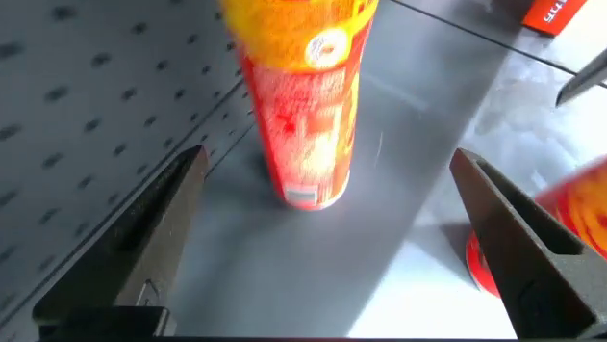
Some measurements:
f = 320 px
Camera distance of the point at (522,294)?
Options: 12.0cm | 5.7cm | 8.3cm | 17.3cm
8.3cm
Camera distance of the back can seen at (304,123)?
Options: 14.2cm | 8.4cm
14.2cm
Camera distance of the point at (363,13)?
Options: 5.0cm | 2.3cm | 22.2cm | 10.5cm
10.5cm
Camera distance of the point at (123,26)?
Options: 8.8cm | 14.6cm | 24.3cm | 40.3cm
14.6cm
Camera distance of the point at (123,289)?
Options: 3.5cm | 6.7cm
6.7cm
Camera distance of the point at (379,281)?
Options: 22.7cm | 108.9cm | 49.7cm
22.7cm
